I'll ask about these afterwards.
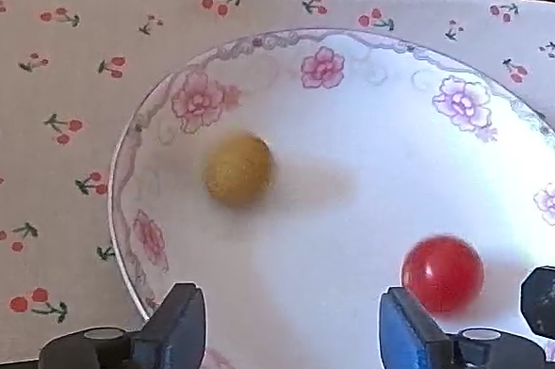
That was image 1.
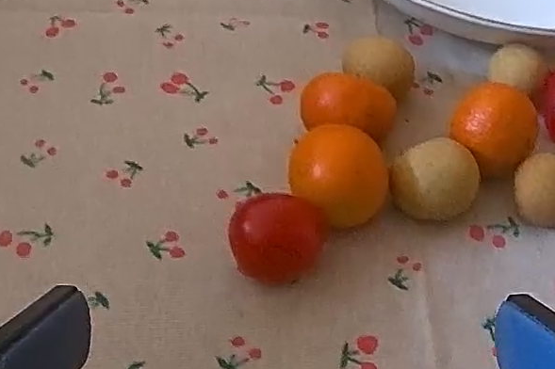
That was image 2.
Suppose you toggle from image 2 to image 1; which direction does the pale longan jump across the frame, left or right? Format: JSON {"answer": "left"}
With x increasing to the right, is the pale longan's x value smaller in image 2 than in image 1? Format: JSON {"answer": "no"}
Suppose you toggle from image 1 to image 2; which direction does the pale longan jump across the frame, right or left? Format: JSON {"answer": "right"}
